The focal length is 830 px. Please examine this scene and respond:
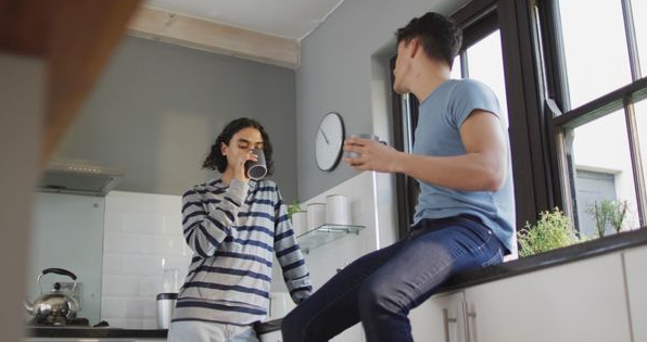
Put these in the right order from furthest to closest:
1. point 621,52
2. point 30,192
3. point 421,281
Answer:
point 621,52 > point 421,281 > point 30,192

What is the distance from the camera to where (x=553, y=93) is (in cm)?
328

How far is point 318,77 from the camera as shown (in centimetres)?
494

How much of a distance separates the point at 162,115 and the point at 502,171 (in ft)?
10.0

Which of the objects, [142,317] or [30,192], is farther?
[142,317]

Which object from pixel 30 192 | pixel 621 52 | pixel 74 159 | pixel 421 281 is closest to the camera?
pixel 30 192

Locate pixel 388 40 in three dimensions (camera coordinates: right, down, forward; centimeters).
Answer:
(33, -66, 422)

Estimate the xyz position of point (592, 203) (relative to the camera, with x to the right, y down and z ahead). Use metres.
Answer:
(0.97, 0.12, 2.98)

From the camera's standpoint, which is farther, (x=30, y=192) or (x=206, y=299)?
(x=206, y=299)

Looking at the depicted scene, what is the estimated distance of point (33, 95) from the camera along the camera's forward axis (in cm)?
55

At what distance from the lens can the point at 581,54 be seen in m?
3.17

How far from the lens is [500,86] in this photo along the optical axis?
141 inches

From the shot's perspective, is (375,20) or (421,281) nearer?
(421,281)

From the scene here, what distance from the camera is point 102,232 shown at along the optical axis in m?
4.40

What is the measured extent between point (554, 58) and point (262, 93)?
2215 millimetres

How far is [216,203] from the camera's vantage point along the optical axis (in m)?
3.11

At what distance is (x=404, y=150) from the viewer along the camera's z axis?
13.7 feet

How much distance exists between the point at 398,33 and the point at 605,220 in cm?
87

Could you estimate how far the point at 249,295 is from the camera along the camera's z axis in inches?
118

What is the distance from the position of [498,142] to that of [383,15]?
2.36m

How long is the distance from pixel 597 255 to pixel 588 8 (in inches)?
63.5

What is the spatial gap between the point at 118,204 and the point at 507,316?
9.54 feet

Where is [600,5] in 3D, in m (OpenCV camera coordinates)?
(1.03, -0.61, 3.08)
